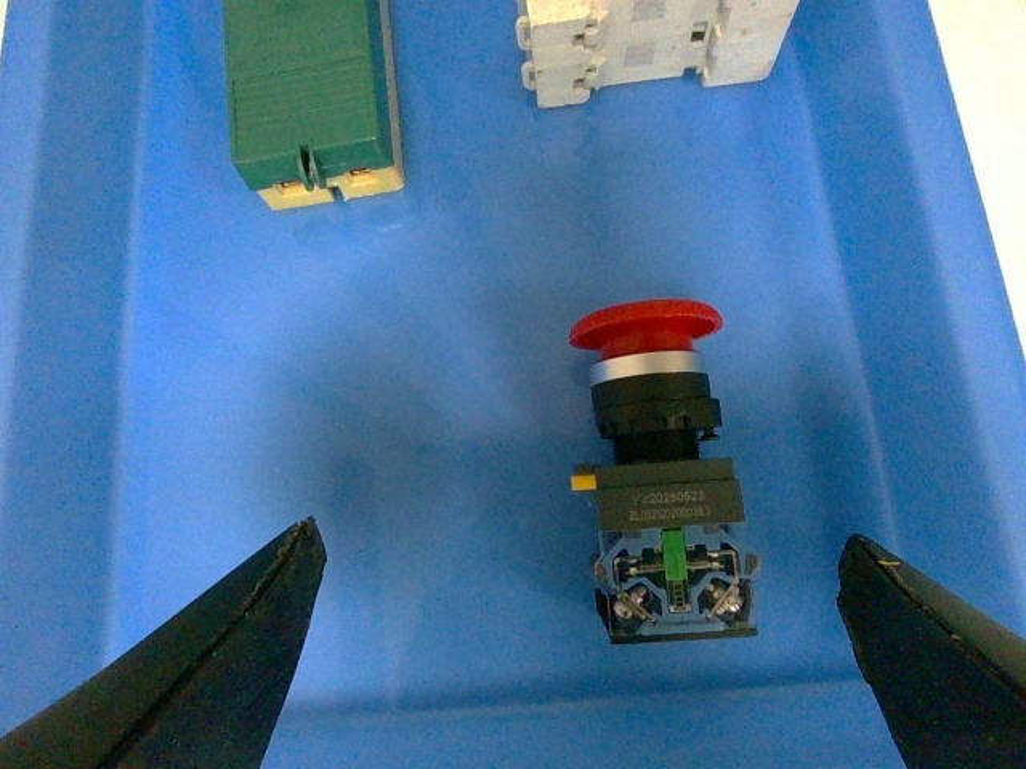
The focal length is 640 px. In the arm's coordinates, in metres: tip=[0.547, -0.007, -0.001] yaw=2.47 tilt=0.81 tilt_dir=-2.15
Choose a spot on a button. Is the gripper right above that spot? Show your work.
Button: pixel (666, 497)
Spot straight below the gripper: (566, 551)
Error right in the image: about 0.023 m
Error up in the image: about 0.012 m
Image right, in the arm's axes = (cos(yaw), sin(yaw)) = (cos(2.47), sin(2.47)) = (-0.783, 0.622)
Image up, in the arm's axes = (-sin(yaw), cos(yaw)) = (-0.622, -0.783)
Move = error right * image right + error up * image up = 0.023 * (-0.783, 0.622) + 0.012 * (-0.622, -0.783) = (-0.025, 0.005) m
Goal = tip + move = (0.547, -0.007) + (-0.025, 0.005) = (0.522, -0.002) m
Distance to move = sqrt((-0.025)^2 + 0.005^2) = 0.025 m
Lined up (within 0.02 m)? 0.025 >= 0.02, so no
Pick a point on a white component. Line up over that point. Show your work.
White component: pixel (654, 45)
Spot straight below the gripper: (566, 551)
Error right in the image: about 0.027 m
Error up in the image: about 0.143 m
Image right, in the arm's axes = (cos(yaw), sin(yaw)) = (cos(2.47), sin(2.47)) = (-0.783, 0.622)
Image up, in the arm's axes = (-sin(yaw), cos(yaw)) = (-0.622, -0.783)
Move = error right * image right + error up * image up = 0.027 * (-0.783, 0.622) + 0.143 * (-0.622, -0.783) = (-0.110, -0.095) m
Goal = tip + move = (0.547, -0.007) + (-0.110, -0.095) = (0.437, -0.102) m
Distance to move = sqrt((-0.110)^2 + (-0.095)^2) = 0.145 m
Lined up before moving (within 0.02 m)? 0.145 >= 0.02, so no
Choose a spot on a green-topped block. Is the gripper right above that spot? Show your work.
Green-topped block: pixel (310, 96)
Spot straight below the gripper: (566, 551)
Error right in the image: about -0.070 m
Error up in the image: about 0.122 m
Image right, in the arm's axes = (cos(yaw), sin(yaw)) = (cos(2.47), sin(2.47)) = (-0.783, 0.622)
Image up, in the arm's axes = (-sin(yaw), cos(yaw)) = (-0.622, -0.783)
Move = error right * image right + error up * image up = -0.070 * (-0.783, 0.622) + 0.122 * (-0.622, -0.783) = (-0.021, -0.139) m
Goal = tip + move = (0.547, -0.007) + (-0.021, -0.139) = (0.526, -0.146) m
Distance to move = sqrt((-0.021)^2 + (-0.139)^2) = 0.141 m
Lined up (within 0.02 m)? 0.141 >= 0.02, so no
